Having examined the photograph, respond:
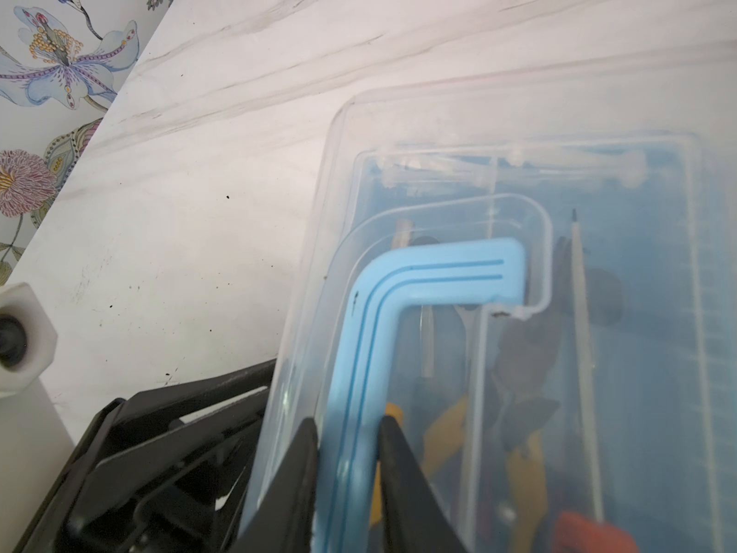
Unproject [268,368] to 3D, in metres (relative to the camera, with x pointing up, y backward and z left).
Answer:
(-0.042, -0.151, 0.050)

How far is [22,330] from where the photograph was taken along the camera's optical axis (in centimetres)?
10.7

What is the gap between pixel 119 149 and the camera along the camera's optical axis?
387 millimetres

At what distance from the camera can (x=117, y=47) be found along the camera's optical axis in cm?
45.1

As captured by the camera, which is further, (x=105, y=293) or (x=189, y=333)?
(x=105, y=293)

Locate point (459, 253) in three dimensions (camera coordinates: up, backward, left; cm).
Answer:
(0.7, -10.0, -2.8)

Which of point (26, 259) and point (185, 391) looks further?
point (26, 259)

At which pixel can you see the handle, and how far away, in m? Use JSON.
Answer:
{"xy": [440, 278], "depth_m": 0.101}

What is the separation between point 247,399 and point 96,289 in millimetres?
329

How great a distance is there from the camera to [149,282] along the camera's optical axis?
30.7 cm

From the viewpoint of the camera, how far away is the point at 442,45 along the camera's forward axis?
0.27 meters

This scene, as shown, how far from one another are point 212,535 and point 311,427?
8.5cm

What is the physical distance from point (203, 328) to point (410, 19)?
0.34m

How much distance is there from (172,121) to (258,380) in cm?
37.2

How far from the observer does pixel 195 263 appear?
294 mm

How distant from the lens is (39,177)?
0.42 metres

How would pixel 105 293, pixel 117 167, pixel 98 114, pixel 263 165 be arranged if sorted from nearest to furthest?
pixel 263 165 → pixel 105 293 → pixel 117 167 → pixel 98 114

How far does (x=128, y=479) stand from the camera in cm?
10.4
